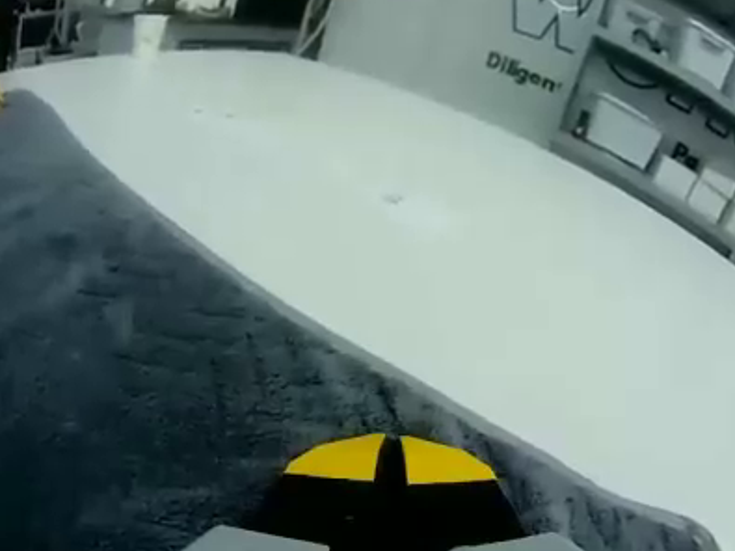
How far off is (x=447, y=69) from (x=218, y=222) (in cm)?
248.9

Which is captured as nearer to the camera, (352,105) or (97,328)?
(97,328)

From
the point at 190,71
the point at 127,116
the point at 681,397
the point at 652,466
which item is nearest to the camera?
the point at 652,466

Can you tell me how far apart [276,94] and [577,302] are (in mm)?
465

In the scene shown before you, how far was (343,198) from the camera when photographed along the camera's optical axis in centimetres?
27.3

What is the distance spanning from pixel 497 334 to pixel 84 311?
0.20 meters

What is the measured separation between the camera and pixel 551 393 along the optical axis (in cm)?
16.5

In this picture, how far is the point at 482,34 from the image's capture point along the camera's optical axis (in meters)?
2.05

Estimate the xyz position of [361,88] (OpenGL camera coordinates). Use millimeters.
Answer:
(-12, 360, -701)

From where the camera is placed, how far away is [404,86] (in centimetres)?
240.6

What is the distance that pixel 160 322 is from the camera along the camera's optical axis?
0.503 ft

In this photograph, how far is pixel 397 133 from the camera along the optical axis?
46.7 centimetres

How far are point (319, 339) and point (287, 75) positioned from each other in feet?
2.10

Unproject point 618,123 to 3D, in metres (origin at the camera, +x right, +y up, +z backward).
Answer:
(1.267, 0.755, -1.591)

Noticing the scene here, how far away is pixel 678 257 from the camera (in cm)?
42.6

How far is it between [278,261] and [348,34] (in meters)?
2.69

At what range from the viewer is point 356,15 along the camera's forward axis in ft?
7.36

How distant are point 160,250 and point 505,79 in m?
2.48

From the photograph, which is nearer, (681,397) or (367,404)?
(367,404)

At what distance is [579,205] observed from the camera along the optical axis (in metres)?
0.45

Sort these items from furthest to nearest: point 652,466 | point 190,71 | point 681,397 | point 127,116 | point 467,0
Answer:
1. point 467,0
2. point 190,71
3. point 127,116
4. point 681,397
5. point 652,466

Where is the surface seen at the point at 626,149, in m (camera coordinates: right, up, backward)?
(1.328, 0.633, -1.637)

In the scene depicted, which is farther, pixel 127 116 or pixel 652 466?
pixel 127 116
